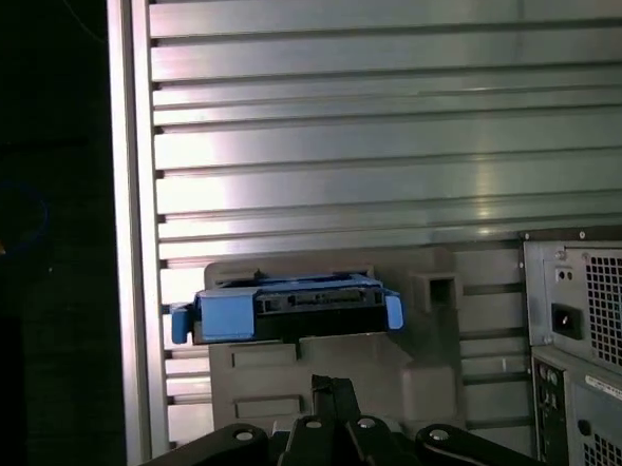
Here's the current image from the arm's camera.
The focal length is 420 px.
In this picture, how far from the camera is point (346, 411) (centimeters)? approx. 13.0 cm
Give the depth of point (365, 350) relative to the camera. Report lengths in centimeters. approx. 36.2 cm
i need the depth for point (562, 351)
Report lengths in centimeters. approx. 33.9 cm
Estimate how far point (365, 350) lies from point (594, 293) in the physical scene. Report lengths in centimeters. approx. 17.8 cm
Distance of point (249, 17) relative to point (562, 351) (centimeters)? approx. 39.2 cm
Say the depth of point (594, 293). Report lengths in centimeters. approx. 30.1 cm
